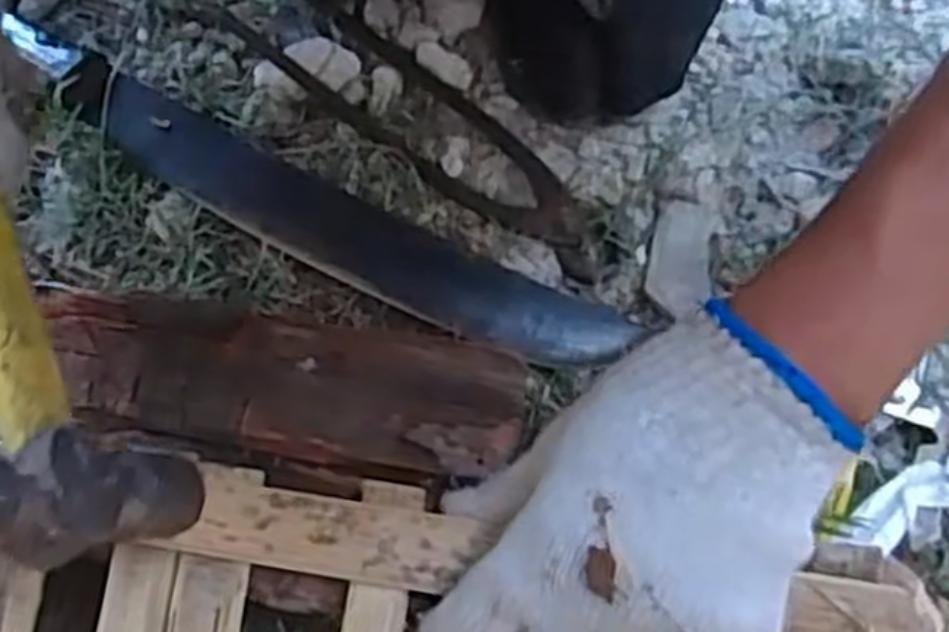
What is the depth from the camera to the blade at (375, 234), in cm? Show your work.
Opposite edges: (57, 87), (616, 359)
Physical size parallel to the image plane ≈ 28.2 cm
Size in pixels = √((616 - 57)² + (359 - 87)²) = 622 px
Focal length ≈ 1100 px
Distance from the camera = focal length · physical size / size in pixels = 1100 · 28.2 / 622 = 49.9 cm
